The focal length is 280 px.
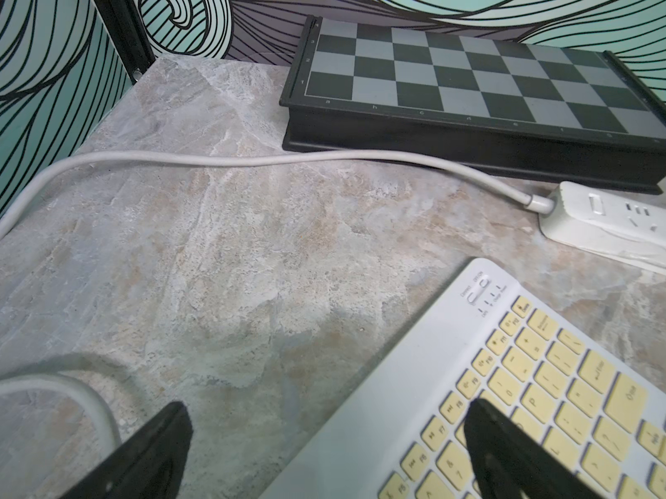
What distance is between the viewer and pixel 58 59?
264 millimetres

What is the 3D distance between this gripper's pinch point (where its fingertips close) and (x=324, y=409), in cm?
6.6

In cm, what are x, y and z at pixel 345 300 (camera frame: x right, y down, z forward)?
(0.8, 3.3, 18.9)

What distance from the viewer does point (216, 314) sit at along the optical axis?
0.176 m

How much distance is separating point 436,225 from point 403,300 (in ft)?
0.239

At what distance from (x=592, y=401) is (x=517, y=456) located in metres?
0.143

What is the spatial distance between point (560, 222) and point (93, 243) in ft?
1.142

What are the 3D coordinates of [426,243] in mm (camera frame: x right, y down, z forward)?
(72, -4, 220)

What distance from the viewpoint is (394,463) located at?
0.141 m

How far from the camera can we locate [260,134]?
278mm

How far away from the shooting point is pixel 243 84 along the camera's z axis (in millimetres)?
324

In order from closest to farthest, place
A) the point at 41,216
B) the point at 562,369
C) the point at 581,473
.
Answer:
the point at 581,473
the point at 562,369
the point at 41,216

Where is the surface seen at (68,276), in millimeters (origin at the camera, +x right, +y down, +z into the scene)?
(-177, 17, 182)

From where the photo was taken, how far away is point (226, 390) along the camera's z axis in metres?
0.153

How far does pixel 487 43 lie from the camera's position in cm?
33.0

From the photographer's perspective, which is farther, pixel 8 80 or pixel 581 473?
pixel 8 80

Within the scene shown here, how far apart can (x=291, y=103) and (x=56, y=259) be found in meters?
0.202

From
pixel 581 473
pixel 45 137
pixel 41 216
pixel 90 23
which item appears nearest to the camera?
pixel 581 473

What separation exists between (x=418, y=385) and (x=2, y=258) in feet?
0.931

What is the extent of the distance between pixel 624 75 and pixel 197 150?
1.475 ft

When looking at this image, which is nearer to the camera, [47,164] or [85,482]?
[85,482]

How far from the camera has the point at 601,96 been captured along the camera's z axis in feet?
0.929

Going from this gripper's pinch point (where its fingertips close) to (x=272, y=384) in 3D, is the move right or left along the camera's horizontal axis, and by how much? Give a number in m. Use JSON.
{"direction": "left", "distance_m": 0.032}

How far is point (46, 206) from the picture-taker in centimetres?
21.1

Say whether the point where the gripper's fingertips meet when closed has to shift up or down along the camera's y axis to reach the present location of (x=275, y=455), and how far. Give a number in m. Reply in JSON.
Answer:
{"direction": "down", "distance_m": 0.046}

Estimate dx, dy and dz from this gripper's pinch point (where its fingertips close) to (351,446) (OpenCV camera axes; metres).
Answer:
(0.012, 0.043, 0.048)

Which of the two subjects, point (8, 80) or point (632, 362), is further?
point (8, 80)
